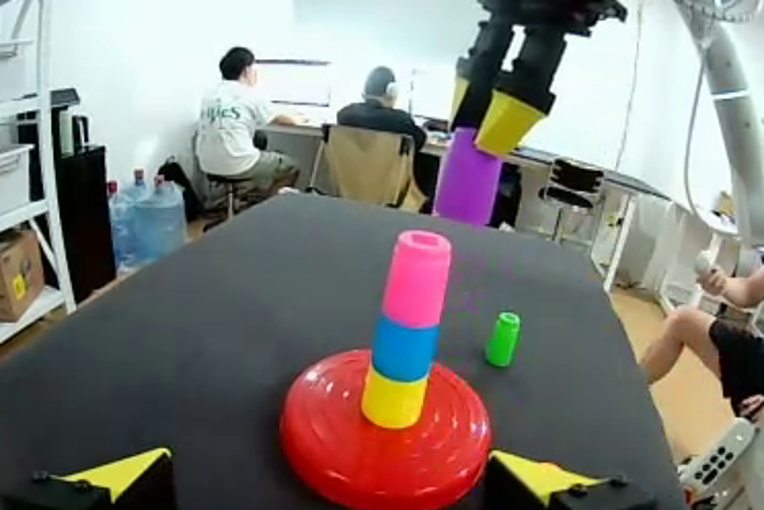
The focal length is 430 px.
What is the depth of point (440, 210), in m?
0.248
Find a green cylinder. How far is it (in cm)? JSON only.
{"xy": [502, 346], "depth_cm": 42.6}
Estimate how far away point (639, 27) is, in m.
2.125
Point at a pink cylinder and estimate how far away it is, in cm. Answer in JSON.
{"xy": [419, 264], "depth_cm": 26.3}
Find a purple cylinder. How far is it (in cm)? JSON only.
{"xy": [469, 171], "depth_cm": 23.3}
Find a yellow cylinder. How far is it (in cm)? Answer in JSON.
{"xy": [393, 404], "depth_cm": 30.7}
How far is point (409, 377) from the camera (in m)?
0.297
